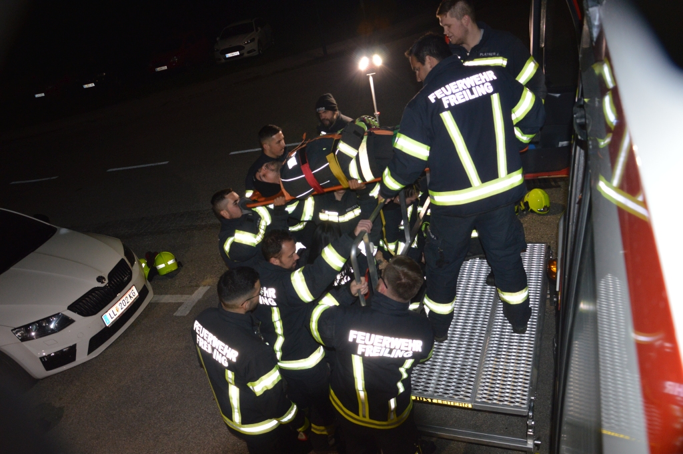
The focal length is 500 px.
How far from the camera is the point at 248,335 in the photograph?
2.88 m

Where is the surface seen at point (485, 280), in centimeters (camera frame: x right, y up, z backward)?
(119, -44, -412)

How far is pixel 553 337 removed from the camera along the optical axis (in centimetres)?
392

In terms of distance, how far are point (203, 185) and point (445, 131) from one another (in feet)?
21.5

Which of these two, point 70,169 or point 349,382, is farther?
point 70,169

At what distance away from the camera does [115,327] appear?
5133 mm

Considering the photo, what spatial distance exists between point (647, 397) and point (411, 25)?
61.2 ft

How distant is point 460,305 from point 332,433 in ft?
4.42

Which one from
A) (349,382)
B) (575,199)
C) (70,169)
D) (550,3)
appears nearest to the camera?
(575,199)

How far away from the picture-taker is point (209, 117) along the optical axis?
13172mm

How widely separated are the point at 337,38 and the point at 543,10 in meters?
16.5

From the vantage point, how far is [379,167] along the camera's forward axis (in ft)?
11.7

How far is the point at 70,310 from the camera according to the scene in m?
4.77

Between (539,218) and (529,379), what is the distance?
2922 mm

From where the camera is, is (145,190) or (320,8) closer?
(145,190)

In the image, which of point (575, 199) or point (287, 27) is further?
point (287, 27)

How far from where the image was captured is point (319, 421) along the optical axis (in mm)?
3455

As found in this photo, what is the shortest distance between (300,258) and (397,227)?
3.71 ft

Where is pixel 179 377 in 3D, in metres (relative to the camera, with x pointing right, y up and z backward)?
(-1.50, -1.40, -4.63)

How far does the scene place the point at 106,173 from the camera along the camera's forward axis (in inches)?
433

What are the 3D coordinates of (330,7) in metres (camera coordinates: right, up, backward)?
(-0.58, 11.67, -26.50)

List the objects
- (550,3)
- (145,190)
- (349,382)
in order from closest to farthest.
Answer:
(349,382)
(550,3)
(145,190)

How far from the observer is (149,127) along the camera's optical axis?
46.0 feet
